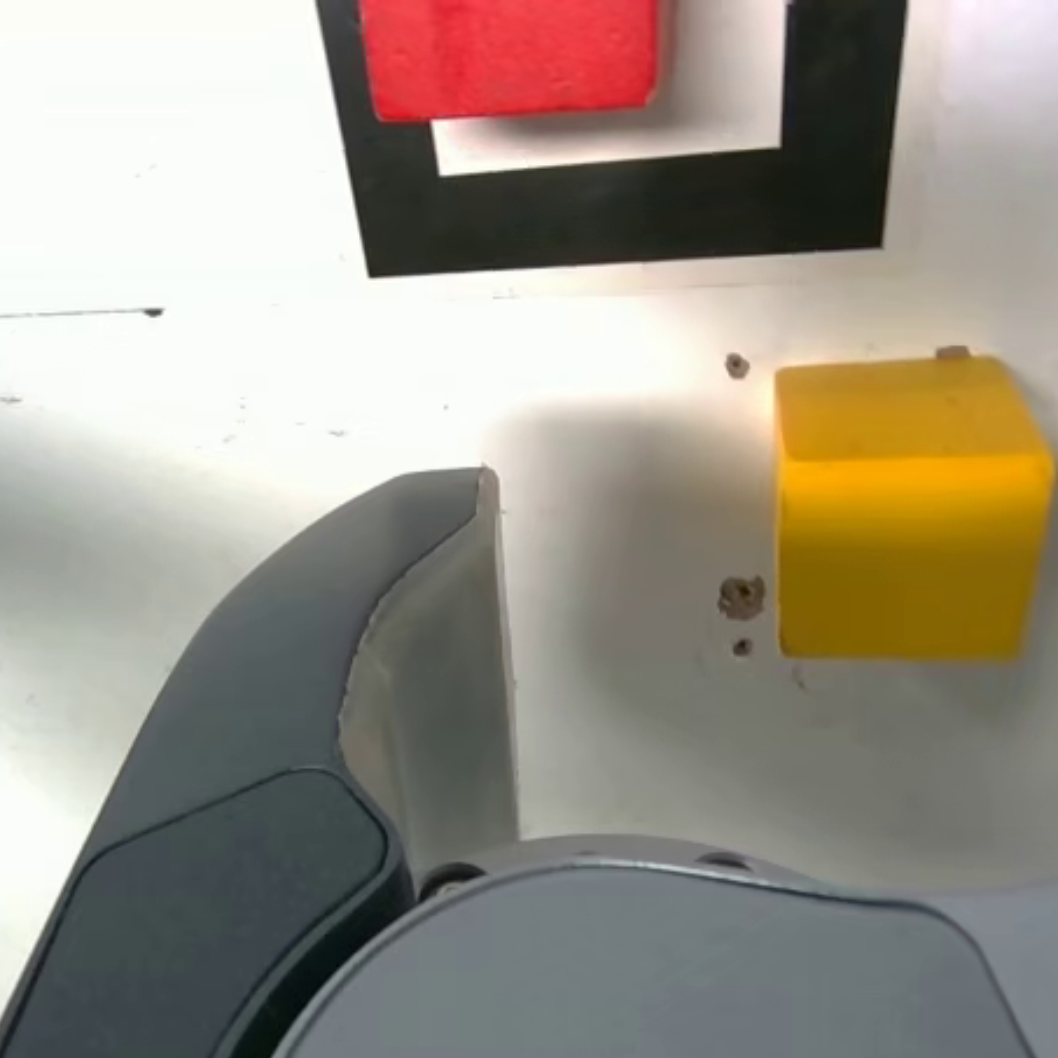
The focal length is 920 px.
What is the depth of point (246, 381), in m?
0.21
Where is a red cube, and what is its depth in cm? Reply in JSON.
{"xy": [505, 50], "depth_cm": 12.0}
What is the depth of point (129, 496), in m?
0.23
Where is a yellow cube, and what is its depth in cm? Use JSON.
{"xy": [912, 505], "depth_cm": 14.3}
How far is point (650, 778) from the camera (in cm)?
24.7
